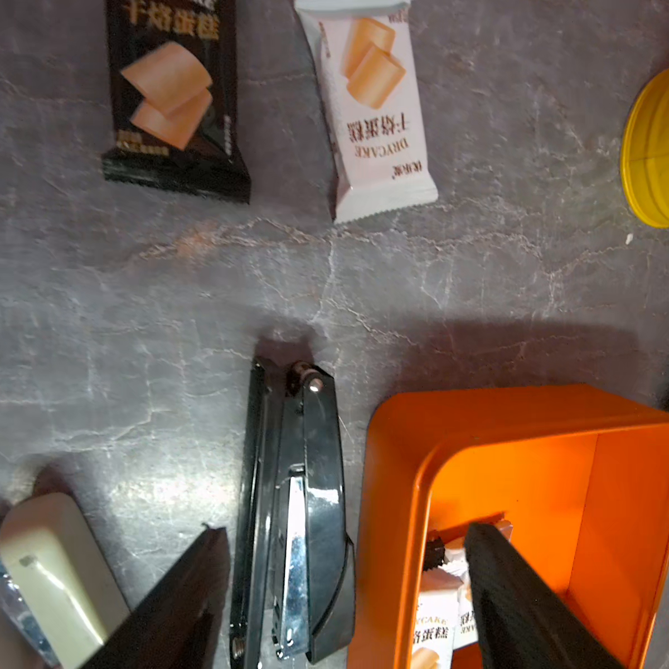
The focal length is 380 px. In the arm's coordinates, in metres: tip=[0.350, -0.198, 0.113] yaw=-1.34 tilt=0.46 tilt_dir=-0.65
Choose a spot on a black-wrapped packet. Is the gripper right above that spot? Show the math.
Black-wrapped packet: at (177, 97)
Spot straight below the gripper: (287, 425)
Error right in the picture ≈ -0.035 m
Error up in the picture ≈ 0.121 m
Picture right, in the arm's axes = (cos(yaw), sin(yaw)) = (cos(-1.34), sin(-1.34)) = (0.229, -0.973)
Picture up, in the arm's axes = (-sin(yaw), cos(yaw)) = (0.973, 0.229)
Move = error right × picture right + error up × picture up = -0.035 × (0.229, -0.973) + 0.121 × (0.973, 0.229) = (0.110, 0.062) m
Goal = tip + move = (0.350, -0.198) + (0.110, 0.062) = (0.460, -0.136) m
Distance to move = √(0.110² + 0.062²) = 0.126 m
Lined up (within 0.02 m)? 0.126 ≥ 0.02, so no
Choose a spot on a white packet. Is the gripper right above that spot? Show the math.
White packet: at (369, 110)
Spot straight below the gripper: (287, 425)
Error right in the picture ≈ 0.042 m
Error up in the picture ≈ 0.127 m
Picture right, in the arm's axes = (cos(yaw), sin(yaw)) = (cos(-1.34), sin(-1.34)) = (0.229, -0.973)
Picture up, in the arm's axes = (-sin(yaw), cos(yaw)) = (0.973, 0.229)
Move = error right × picture right + error up × picture up = 0.042 × (0.229, -0.973) + 0.127 × (0.973, 0.229) = (0.133, -0.012) m
Goal = tip + move = (0.350, -0.198) + (0.133, -0.012) = (0.483, -0.210) m
Distance to move = √(0.133² + (-0.012)²) = 0.134 m
Lined up (within 0.02 m)? 0.134 ≥ 0.02, so no
